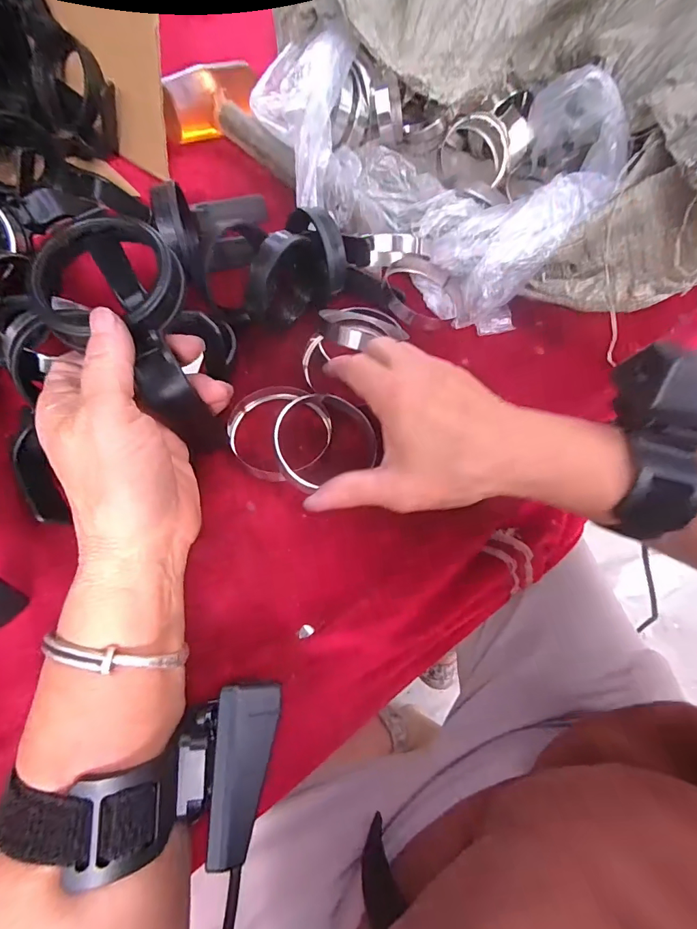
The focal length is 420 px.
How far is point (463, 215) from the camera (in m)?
0.334
